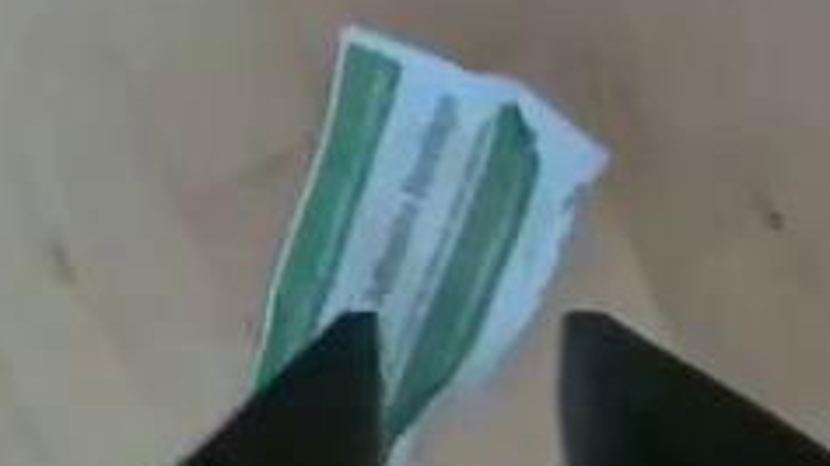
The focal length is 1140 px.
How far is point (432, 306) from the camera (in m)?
0.137
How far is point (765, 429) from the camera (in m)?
0.079
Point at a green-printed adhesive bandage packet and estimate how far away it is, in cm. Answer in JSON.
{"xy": [457, 162], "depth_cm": 13.2}
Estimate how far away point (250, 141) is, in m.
0.138
